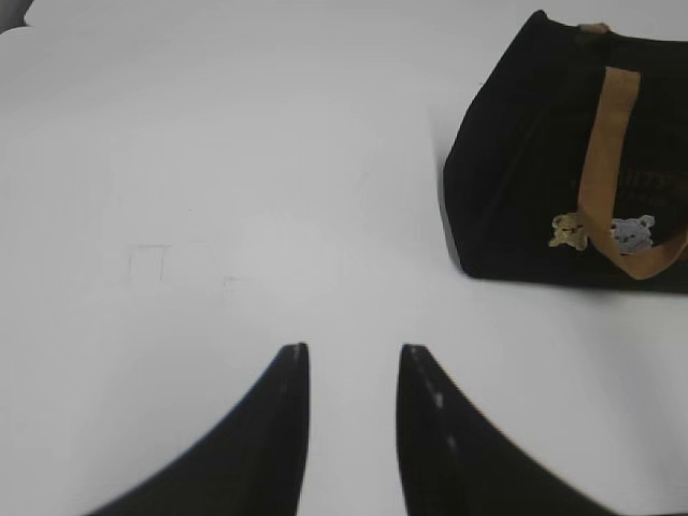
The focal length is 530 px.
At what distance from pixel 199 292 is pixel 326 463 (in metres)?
0.15

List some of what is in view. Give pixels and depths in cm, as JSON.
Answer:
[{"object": "bag", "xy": [516, 183], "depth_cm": 37.4}]

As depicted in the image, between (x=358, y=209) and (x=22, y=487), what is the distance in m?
0.30

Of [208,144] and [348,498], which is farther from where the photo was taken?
[208,144]

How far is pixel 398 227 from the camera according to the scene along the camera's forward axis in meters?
0.44

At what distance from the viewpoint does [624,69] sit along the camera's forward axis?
0.32 meters

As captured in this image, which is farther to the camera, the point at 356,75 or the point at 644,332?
the point at 356,75

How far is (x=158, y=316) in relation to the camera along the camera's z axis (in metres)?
0.36

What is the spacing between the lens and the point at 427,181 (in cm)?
48.7

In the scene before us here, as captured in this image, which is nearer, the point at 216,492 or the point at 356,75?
the point at 216,492

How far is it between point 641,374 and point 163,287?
1.141 ft

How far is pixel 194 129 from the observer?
499mm

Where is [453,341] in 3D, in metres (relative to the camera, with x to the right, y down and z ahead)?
(0.076, 0.070, 0.378)

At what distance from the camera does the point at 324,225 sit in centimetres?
43.6

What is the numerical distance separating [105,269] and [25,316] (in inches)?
2.28

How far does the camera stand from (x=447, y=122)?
1.810 ft

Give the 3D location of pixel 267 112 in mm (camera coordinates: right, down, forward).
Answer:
(-80, -131, 529)

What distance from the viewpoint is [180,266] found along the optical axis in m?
0.39
